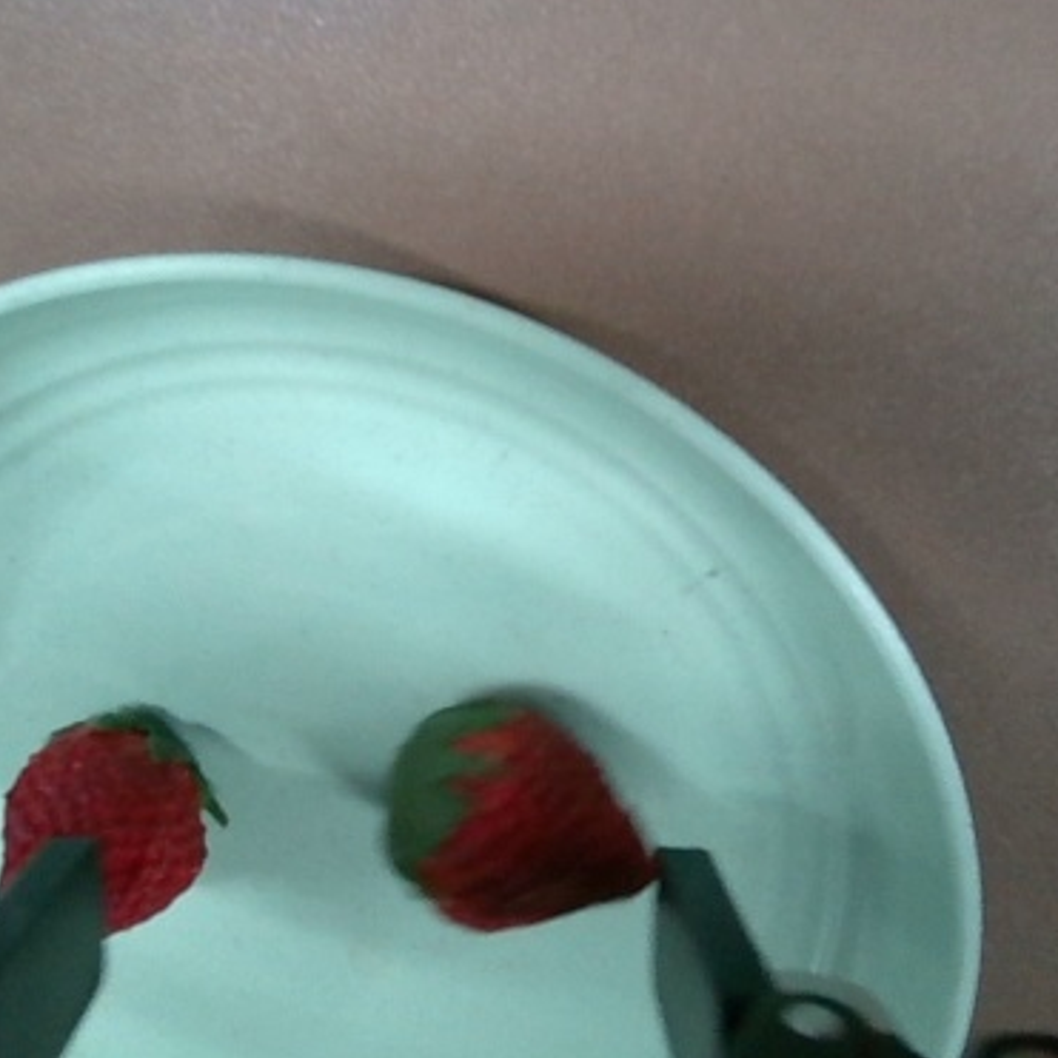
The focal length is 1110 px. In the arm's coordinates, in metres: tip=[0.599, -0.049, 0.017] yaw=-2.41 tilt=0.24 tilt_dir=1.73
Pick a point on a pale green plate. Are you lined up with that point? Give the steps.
Pale green plate: at (298, 494)
Where the gripper would land: (399, 855)
Gap right in the picture ~ -0.013 m
Gap up in the picture ~ 0.062 m
Picture right, in the arm's axes = (cos(yaw), sin(yaw)) = (cos(-2.41), sin(-2.41)) = (-0.744, -0.668)
Picture up, in the arm's axes = (-sin(yaw), cos(yaw)) = (0.668, -0.744)
Move = gap right * picture right + gap up * picture up = -0.013 * (-0.744, -0.668) + 0.062 * (0.668, -0.744) = (0.051, -0.037) m
Target = tip + move = (0.599, -0.049) + (0.051, -0.037) = (0.650, -0.086) m
Length of the move = sqrt(0.051**2 + (-0.037)**2) = 0.063 m
Lined up (within 0.02 m)? 0.063 >= 0.02, so no
